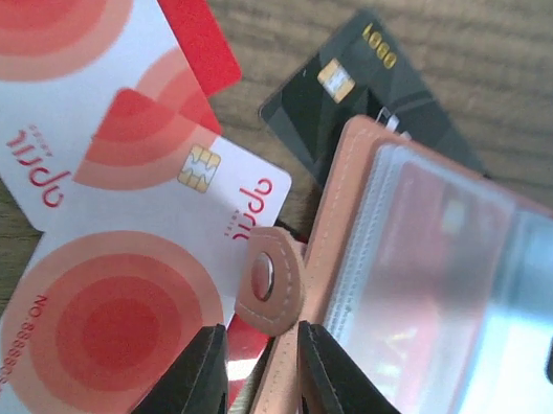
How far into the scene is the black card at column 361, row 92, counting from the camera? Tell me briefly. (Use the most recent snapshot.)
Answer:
I'd estimate 13.3 cm.
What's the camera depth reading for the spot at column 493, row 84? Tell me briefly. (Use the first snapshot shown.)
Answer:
It's about 15.4 cm away.
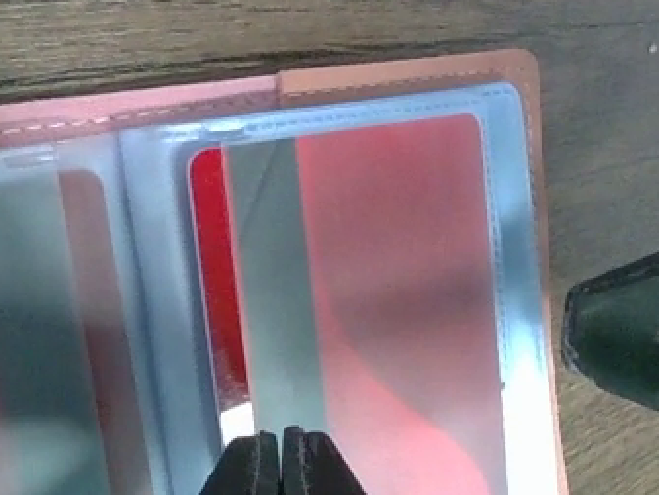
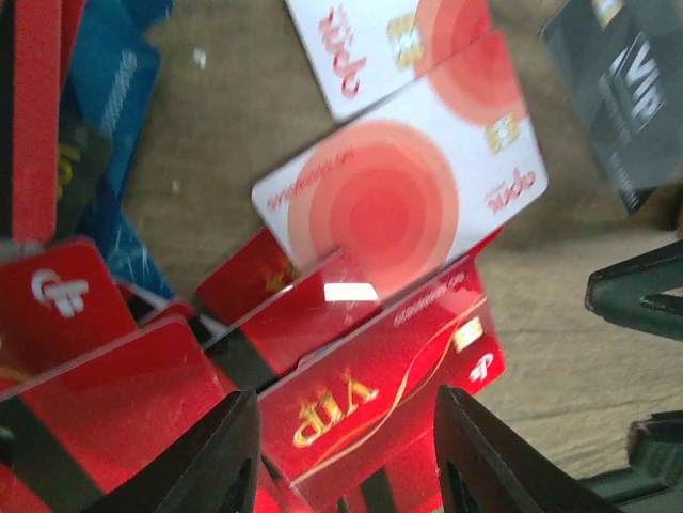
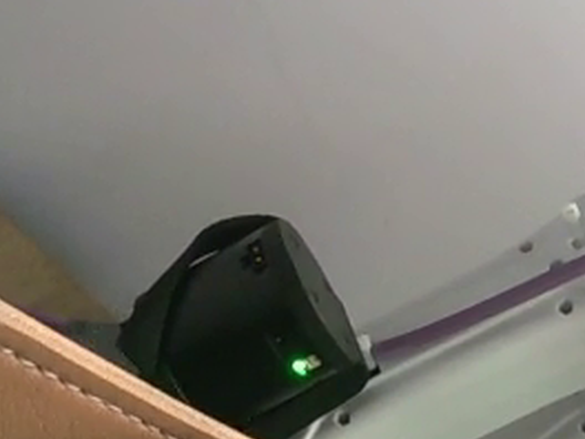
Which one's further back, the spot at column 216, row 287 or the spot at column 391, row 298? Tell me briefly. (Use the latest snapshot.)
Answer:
The spot at column 391, row 298 is the more distant one.
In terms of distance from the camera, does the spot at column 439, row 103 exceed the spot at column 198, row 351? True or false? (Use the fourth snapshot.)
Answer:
true
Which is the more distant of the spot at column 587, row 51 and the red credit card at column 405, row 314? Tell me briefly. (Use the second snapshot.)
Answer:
The spot at column 587, row 51 is the more distant one.
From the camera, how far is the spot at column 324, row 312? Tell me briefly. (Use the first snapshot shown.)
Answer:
I'd say 12.3 cm.
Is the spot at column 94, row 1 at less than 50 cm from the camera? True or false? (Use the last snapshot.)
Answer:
false
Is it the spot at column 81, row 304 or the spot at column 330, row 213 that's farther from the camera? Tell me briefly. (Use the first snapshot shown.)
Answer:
I'd go with the spot at column 330, row 213.
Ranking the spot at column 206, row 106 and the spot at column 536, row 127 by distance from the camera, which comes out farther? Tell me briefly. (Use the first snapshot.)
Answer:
The more distant is the spot at column 536, row 127.
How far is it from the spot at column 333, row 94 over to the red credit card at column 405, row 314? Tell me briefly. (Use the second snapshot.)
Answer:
3.6 cm
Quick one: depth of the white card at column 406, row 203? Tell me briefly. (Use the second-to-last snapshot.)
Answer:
It's 12.2 cm away.
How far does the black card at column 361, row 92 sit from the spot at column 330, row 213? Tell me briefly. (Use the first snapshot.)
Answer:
About 4.2 cm, straight-line.
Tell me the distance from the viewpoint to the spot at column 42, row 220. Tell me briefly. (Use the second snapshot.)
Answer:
Roughly 9.1 cm from the viewpoint.
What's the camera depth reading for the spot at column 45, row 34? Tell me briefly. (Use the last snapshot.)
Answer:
It's about 72.5 cm away.
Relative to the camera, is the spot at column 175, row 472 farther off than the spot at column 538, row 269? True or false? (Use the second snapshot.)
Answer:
false
